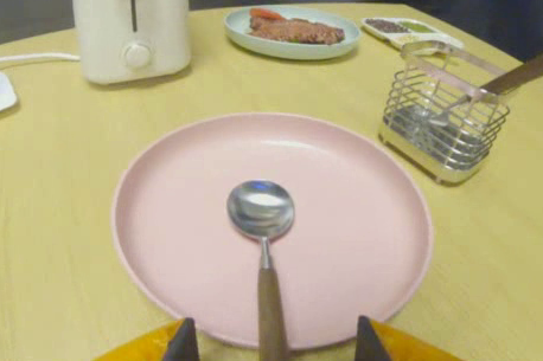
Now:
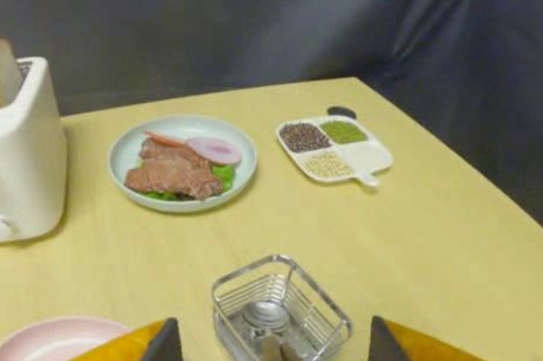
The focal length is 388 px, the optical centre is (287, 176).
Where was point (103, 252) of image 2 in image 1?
[242, 85]
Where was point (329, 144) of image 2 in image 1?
[408, 31]
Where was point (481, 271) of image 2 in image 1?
out of view
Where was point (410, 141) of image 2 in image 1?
[470, 39]
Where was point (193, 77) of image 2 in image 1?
out of view
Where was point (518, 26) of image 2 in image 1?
out of view
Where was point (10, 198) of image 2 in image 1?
[158, 20]
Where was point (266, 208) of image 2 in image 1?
[376, 67]
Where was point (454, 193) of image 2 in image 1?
hidden
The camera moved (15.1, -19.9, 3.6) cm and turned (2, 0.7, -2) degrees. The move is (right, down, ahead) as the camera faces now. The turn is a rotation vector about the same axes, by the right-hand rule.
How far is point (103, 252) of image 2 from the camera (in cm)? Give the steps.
In image 1: (242, 85)
Lens distortion: too large to triangulate
Estimated depth ≈ 38.6 cm
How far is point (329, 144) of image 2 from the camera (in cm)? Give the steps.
In image 1: (408, 31)
Lens distortion: too large to triangulate
Estimated depth ≈ 58.5 cm
